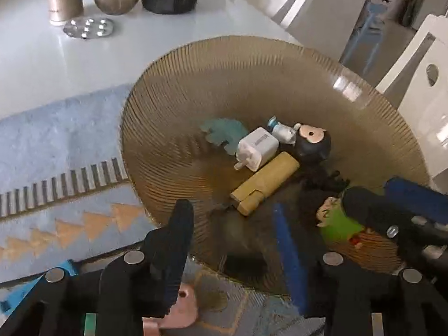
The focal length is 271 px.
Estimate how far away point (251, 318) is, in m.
0.166
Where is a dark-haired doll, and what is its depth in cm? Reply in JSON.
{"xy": [311, 140], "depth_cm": 24.9}
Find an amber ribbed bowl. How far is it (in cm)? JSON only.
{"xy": [190, 90], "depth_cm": 25.8}
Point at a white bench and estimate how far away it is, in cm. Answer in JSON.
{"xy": [14, 55], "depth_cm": 31.3}
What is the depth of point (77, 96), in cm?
27.6
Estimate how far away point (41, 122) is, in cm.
24.3
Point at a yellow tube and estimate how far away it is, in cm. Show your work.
Position in the image: (265, 182)
Opposite edges: (255, 172), (274, 193)
Apparent size = sqrt((274 - 255)**2 + (193 - 172)**2) = 28 px
Actual size ~ 2.5 cm
Distance = focal length * actual size / apparent size = 271 * 2.5 / 28 = 24.2 cm
